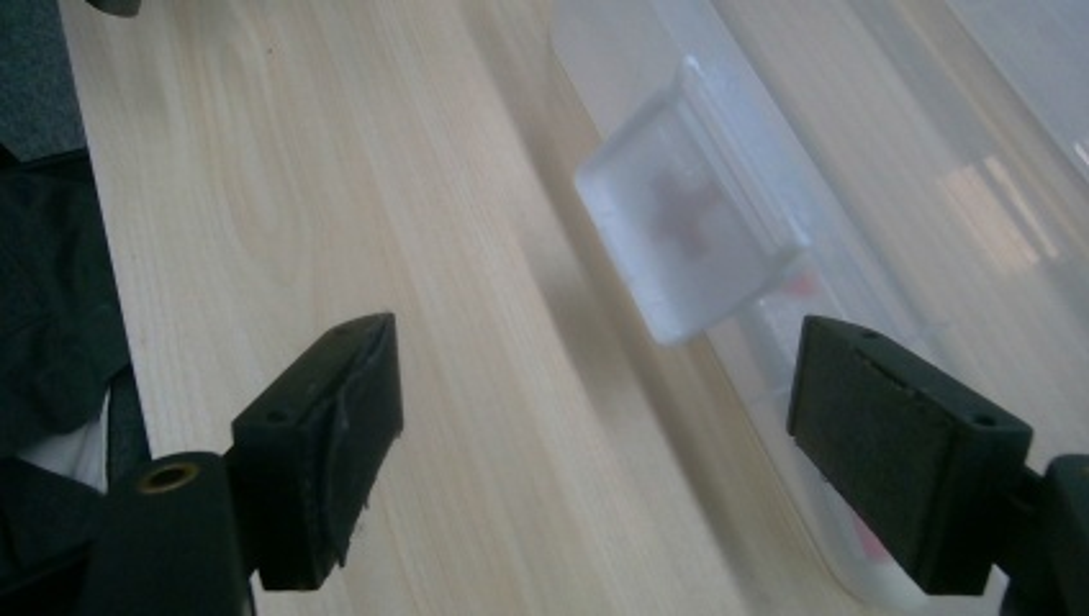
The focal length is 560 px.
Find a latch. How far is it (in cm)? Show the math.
Pixel: (689, 224)
Opposite edges: (624, 120), (742, 307)
Apparent size = sqrt((742 - 624)^2 + (307 - 120)^2) = 221 px
Physical size: about 7.1 cm
Depth = focal length * physical size / apparent size = 560 * 7.1 / 221 = 18.0 cm
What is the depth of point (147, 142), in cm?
24.1
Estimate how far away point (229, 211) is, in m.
0.234
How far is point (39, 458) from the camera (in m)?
0.272
